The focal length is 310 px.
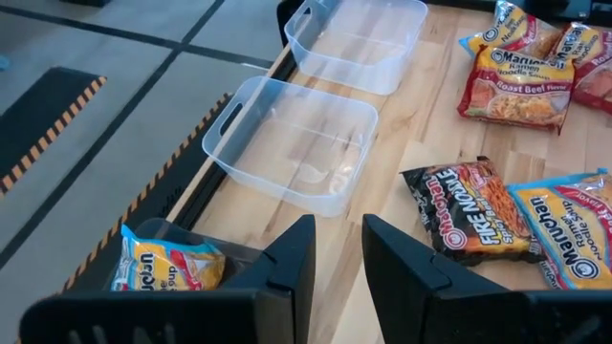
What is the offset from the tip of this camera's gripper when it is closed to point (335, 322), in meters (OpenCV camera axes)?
(0.020, 0.147, 0.237)

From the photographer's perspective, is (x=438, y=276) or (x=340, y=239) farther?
(x=340, y=239)

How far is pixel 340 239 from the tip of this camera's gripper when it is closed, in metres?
0.294

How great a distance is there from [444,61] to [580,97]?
0.199 meters

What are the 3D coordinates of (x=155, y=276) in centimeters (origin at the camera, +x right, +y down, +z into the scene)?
(-15.5, 10.3, 31.2)

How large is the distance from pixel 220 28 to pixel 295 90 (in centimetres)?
189.0

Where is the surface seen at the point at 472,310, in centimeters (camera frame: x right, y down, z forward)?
(2.5, 2.0, 4.6)

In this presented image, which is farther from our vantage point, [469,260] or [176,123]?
[176,123]

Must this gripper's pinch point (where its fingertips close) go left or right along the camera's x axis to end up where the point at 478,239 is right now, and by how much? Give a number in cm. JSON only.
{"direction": "right", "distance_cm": 17.2}

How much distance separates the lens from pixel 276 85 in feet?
1.517

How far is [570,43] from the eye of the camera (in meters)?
0.451

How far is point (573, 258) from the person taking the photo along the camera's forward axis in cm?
31.5

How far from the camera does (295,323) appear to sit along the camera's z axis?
2.45 inches

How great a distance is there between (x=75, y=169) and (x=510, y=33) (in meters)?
1.912

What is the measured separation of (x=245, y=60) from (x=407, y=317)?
77.42 inches

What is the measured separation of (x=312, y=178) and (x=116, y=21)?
101.86 inches

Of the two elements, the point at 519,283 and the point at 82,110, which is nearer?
the point at 519,283

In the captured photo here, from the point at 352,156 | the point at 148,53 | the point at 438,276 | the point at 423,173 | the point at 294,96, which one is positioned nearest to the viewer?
the point at 438,276

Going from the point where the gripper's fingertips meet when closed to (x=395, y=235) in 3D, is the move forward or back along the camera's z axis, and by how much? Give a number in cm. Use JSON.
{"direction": "back", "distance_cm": 2.3}

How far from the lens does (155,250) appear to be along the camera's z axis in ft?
1.051

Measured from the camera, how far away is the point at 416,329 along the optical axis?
0.065 metres

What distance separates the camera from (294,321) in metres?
0.061

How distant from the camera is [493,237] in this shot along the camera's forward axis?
1.081 ft

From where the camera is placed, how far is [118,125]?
1.725 m

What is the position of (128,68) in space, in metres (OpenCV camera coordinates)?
(-1.155, -0.686, 1.970)

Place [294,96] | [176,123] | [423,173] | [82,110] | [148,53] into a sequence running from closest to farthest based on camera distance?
[423,173] → [294,96] → [176,123] → [82,110] → [148,53]

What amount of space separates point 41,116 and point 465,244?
7.708ft
